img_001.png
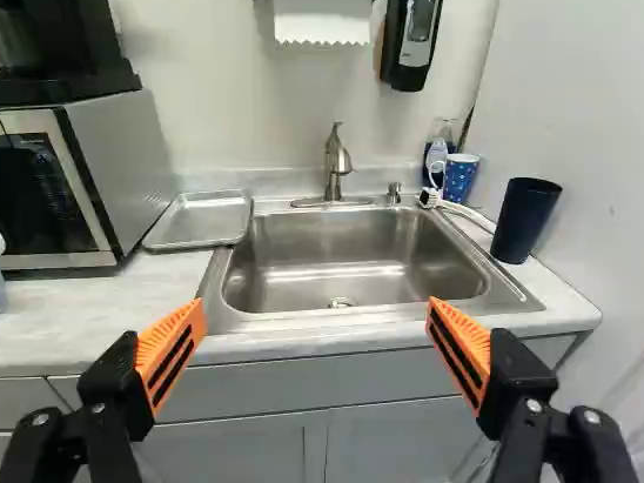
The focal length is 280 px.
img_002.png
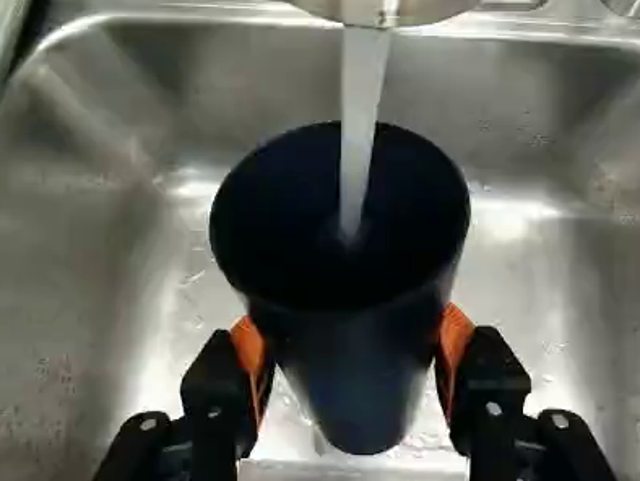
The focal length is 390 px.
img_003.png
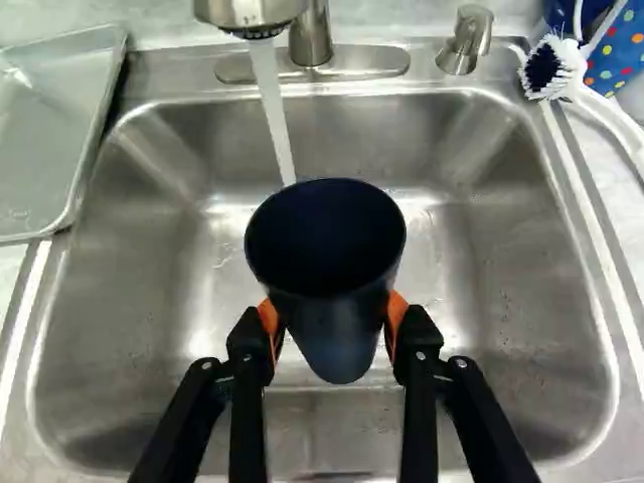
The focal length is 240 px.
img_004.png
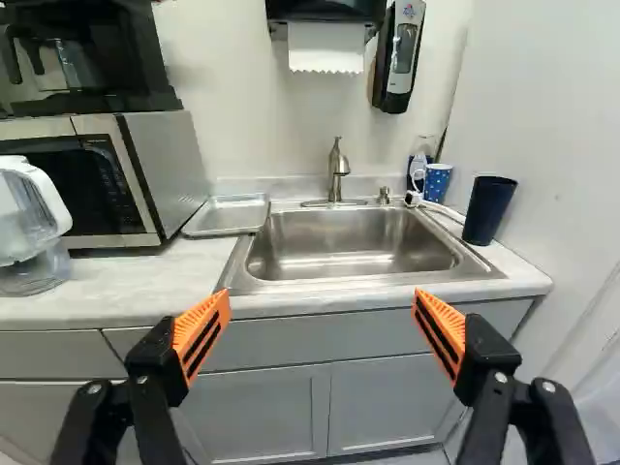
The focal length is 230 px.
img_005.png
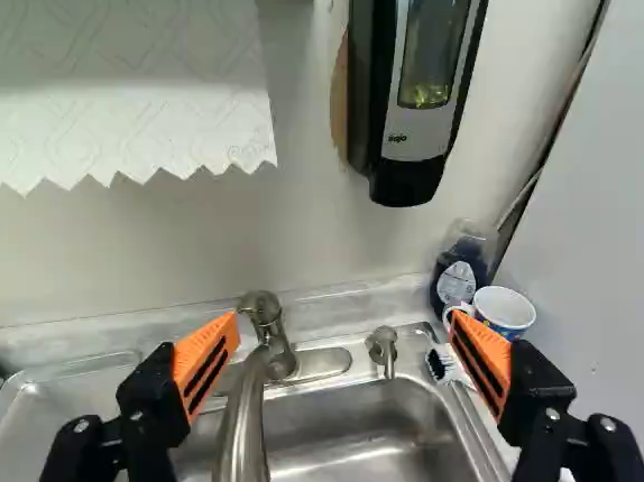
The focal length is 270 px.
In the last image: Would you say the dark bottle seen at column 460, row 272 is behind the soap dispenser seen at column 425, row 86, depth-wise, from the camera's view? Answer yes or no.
Yes.
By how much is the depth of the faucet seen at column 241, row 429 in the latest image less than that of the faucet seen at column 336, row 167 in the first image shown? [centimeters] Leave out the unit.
38
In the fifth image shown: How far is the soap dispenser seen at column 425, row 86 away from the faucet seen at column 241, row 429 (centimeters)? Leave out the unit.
36
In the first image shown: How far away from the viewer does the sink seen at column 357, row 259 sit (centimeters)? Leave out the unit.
91
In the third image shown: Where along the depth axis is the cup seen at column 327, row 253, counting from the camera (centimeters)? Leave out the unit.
18
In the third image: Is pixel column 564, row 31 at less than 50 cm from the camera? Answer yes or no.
Yes.
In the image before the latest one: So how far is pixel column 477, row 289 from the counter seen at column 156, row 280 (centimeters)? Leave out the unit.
69
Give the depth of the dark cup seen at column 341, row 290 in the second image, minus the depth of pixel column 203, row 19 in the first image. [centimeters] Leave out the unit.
-51
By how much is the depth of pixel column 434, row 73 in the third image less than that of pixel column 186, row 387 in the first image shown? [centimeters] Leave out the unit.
14
